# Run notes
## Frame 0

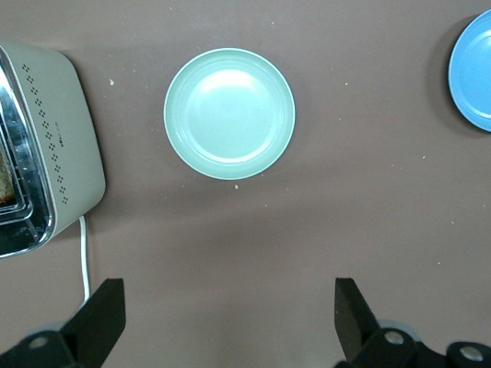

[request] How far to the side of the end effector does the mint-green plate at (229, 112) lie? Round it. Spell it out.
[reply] three centimetres left
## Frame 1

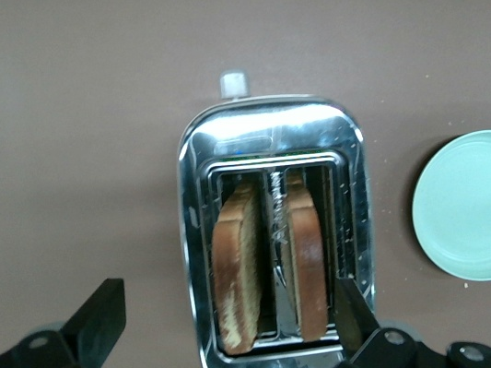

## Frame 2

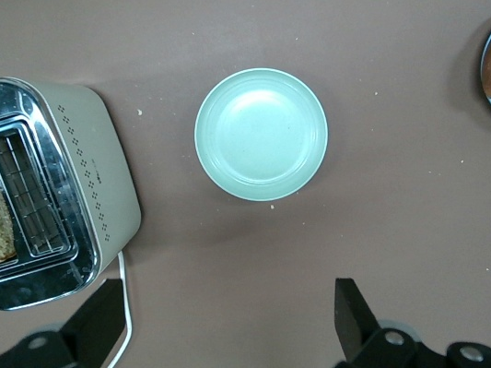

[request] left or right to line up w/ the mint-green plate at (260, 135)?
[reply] right
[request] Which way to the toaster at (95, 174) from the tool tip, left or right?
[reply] left
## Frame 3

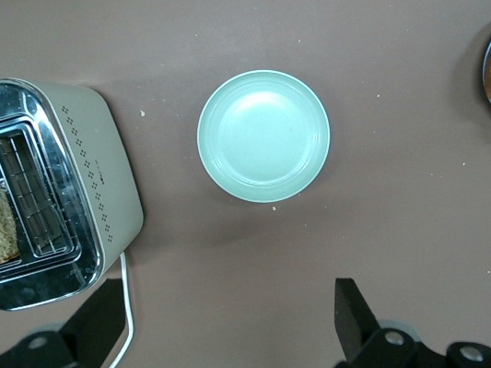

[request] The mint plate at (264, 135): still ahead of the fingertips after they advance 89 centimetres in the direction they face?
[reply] nope
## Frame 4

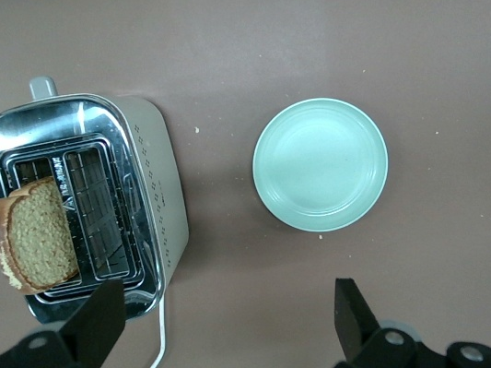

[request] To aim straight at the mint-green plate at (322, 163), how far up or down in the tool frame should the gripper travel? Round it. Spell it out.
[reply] one centimetre up
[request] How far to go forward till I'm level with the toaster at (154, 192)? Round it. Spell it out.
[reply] twenty-three centimetres
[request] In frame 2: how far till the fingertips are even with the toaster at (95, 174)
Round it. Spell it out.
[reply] twenty-seven centimetres
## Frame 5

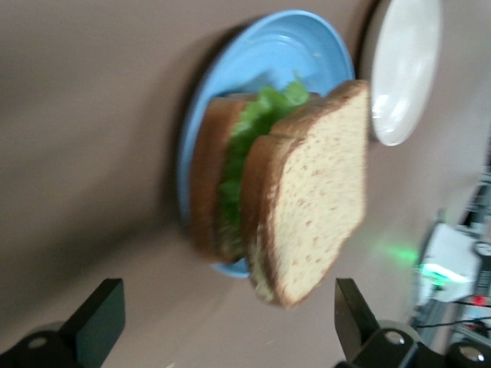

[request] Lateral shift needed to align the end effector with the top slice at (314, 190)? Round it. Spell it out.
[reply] five centimetres right
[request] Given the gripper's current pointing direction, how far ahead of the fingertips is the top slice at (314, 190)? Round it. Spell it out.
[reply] five centimetres
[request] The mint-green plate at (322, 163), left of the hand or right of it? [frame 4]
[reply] right
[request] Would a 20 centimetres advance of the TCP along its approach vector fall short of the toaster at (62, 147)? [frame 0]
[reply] yep
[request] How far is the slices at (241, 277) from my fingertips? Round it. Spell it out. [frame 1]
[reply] eight centimetres
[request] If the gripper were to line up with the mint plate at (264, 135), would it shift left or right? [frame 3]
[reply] right
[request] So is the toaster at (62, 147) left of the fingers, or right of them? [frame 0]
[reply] left
